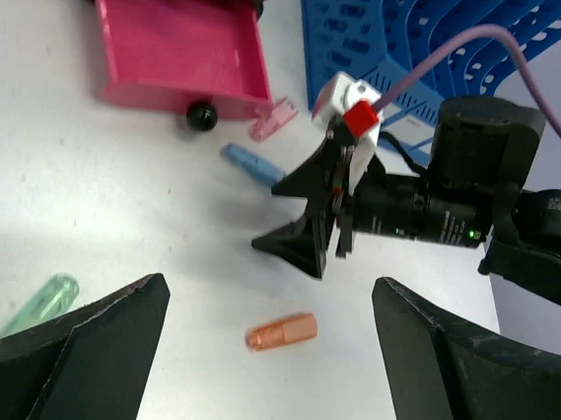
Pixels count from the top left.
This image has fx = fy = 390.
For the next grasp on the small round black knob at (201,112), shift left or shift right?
I'd say left.
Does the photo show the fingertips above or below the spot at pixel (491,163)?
In the photo, the fingertips are below the spot at pixel (491,163).
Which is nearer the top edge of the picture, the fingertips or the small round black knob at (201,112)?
The small round black knob at (201,112) is nearer the top of the picture than the fingertips.
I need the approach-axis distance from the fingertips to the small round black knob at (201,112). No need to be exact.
Close to 24 cm.
